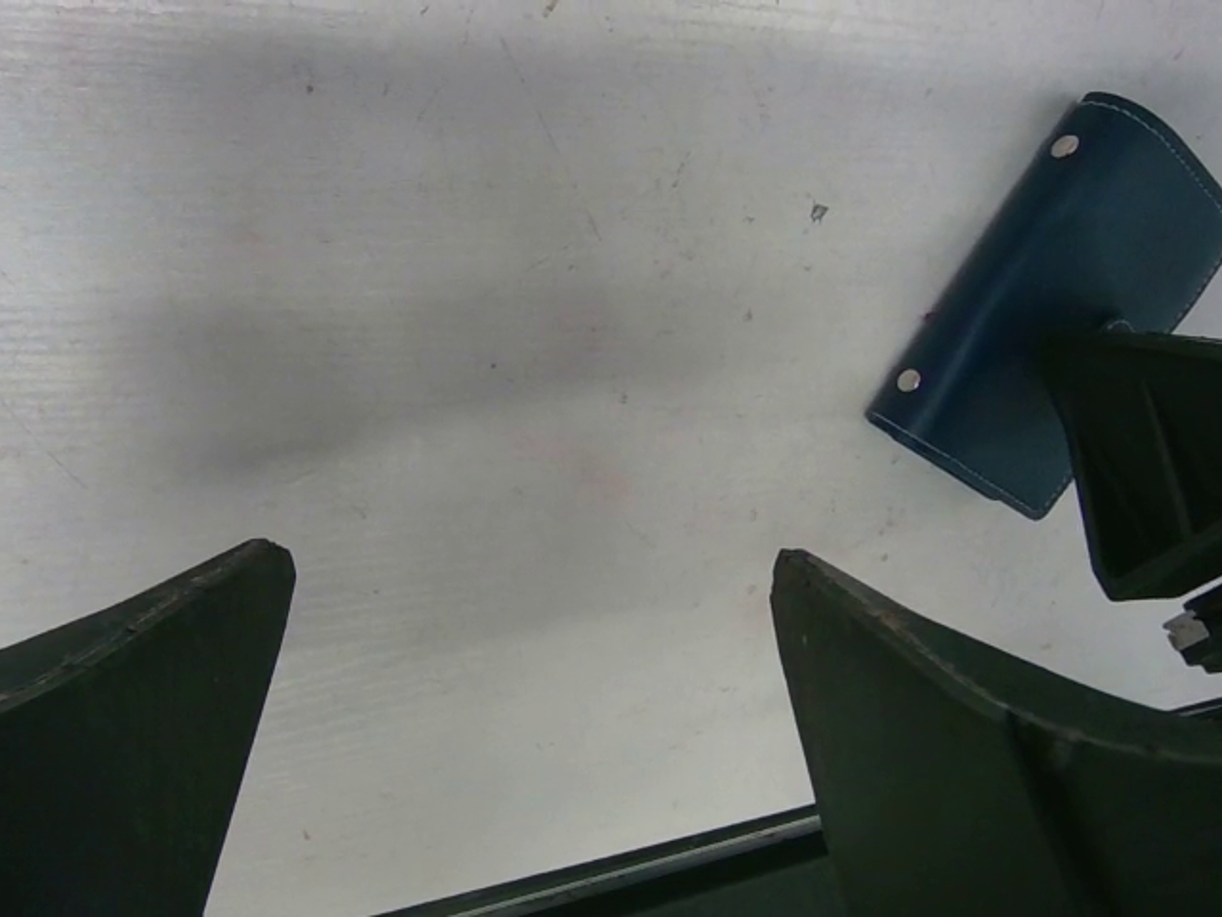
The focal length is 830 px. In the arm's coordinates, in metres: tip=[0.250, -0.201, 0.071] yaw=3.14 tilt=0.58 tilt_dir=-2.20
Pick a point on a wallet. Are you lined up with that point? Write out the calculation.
Wallet: at (1102, 249)
Spot straight below the gripper: (443, 437)
Error right in the picture ~ 0.183 m
Error up in the picture ~ 0.039 m
Picture right, in the arm's axes = (cos(yaw), sin(yaw)) = (cos(3.14), sin(3.14)) = (-1.000, 0.002)
Picture up, in the arm's axes = (-sin(yaw), cos(yaw)) = (-0.002, -1.000)
Move = error right * picture right + error up * picture up = 0.183 * (-1.000, 0.002) + 0.039 * (-0.002, -1.000) = (-0.183, -0.039) m
New position = tip + move = (0.250, -0.201) + (-0.183, -0.039) = (0.067, -0.240) m
Length of the move = sqrt((-0.183)**2 + (-0.039)**2) = 0.187 m
Lined up (within 0.02 m)? 0.187 >= 0.02, so no
